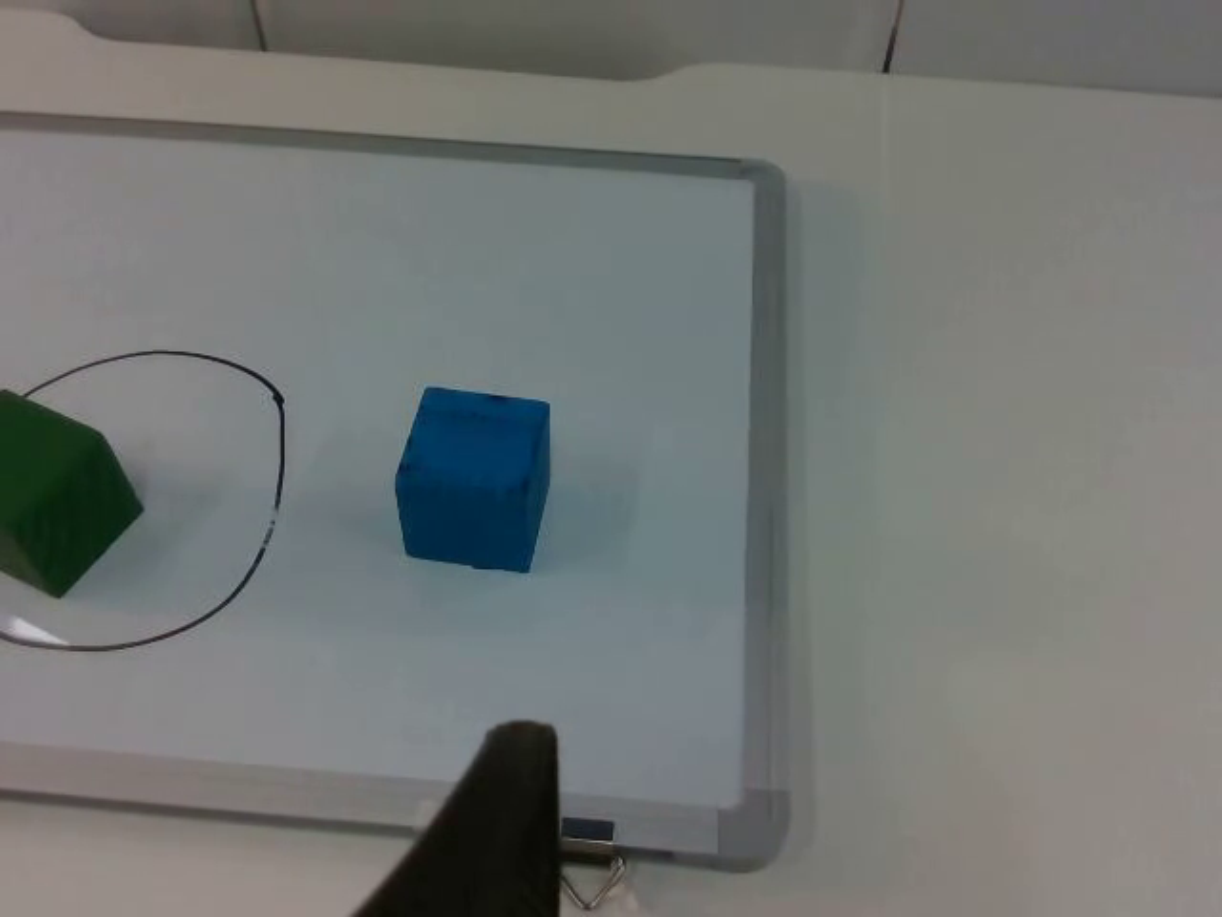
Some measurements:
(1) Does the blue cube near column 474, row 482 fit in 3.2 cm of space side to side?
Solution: No
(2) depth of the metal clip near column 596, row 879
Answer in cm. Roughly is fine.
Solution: 38 cm
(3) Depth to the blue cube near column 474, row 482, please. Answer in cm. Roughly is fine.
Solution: 42 cm
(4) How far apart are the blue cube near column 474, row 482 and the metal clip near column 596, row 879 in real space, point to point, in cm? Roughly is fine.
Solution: 14 cm
